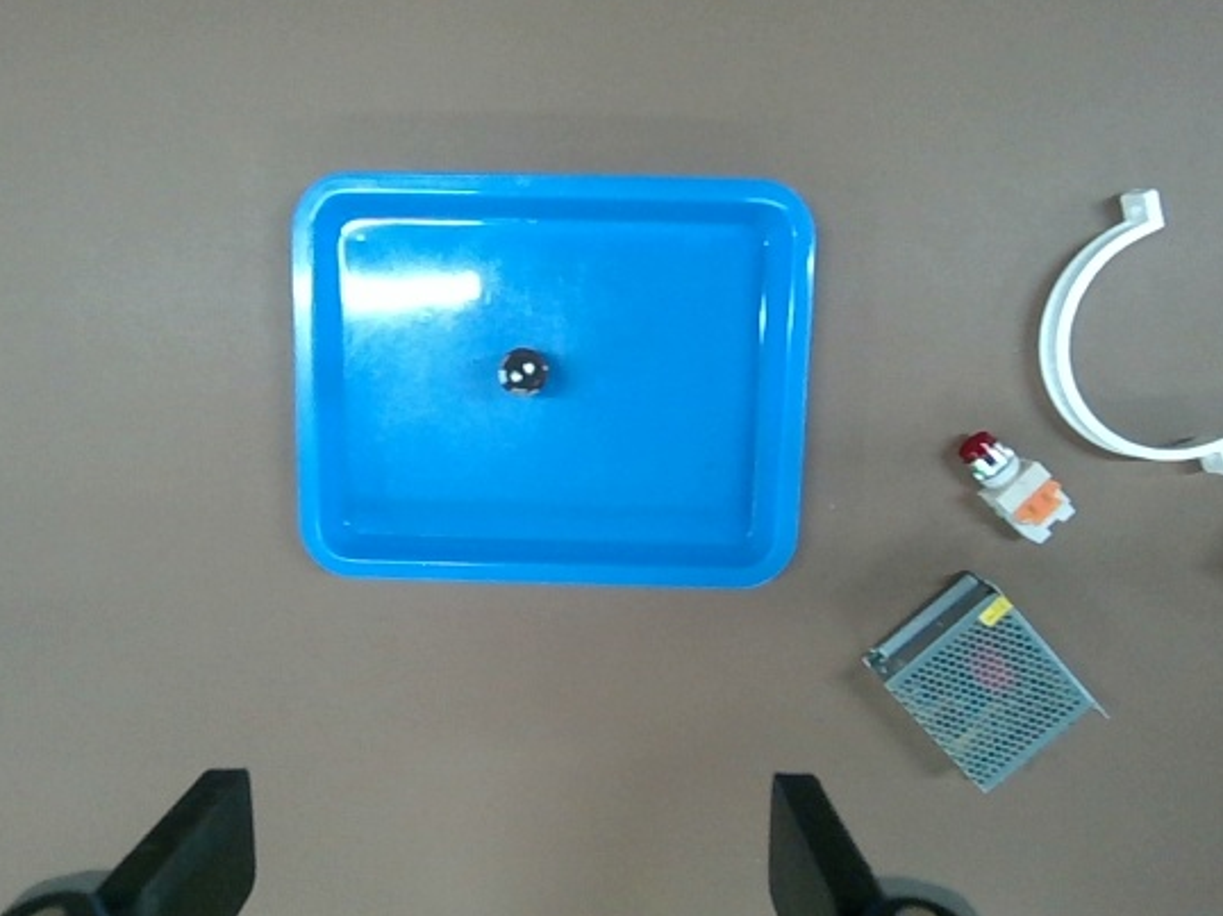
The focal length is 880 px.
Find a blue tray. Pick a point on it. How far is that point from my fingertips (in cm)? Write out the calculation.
Where the fingertips would meet: pixel (511, 822), depth ~ 16.4 cm
Blue tray: pixel (653, 292), depth ~ 59.4 cm
Forward = object depth - fingertip depth = 59.4 - 16.4 = 43.0 cm
Right of the fingertips ~ 6.9 cm
Down from the fingertips ~ -19.5 cm
Total distance = sqrt(forward**2 + right**2 + down**2) = sqrt(43.0**2 + 6.9**2 + (-19.5)**2) = 47.7 cm
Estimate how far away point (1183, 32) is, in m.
0.565
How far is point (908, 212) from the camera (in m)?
0.585
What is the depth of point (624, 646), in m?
0.633
